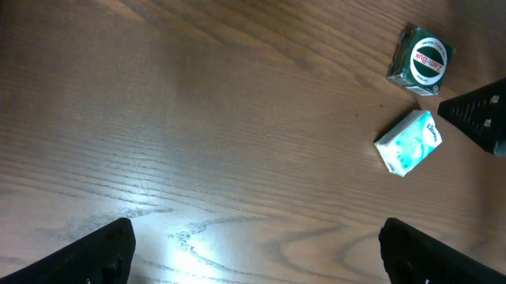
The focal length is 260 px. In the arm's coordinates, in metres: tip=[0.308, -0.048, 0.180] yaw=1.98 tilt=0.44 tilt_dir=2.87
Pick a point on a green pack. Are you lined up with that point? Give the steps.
Green pack: pixel (424, 54)
Spot straight below the gripper: (202, 153)
Gap right in the picture ~ 0.260 m
Gap up in the picture ~ 0.119 m
Picture right, in the arm's axes = (cos(yaw), sin(yaw)) = (cos(1.98), sin(1.98)) = (-0.398, 0.917)
Picture up, in the arm's axes = (-sin(yaw), cos(yaw)) = (-0.917, -0.398)
Move = gap right * picture right + gap up * picture up = 0.260 * (-0.398, 0.917) + 0.119 * (-0.917, -0.398) = (-0.213, 0.191) m
Goal = tip + move = (0.308, -0.048) + (-0.213, 0.191) = (0.095, 0.143) m
Length of the move = sqrt((-0.213)**2 + 0.191**2) = 0.286 m
Lined up (within 0.02 m)? 0.286 >= 0.02, so no
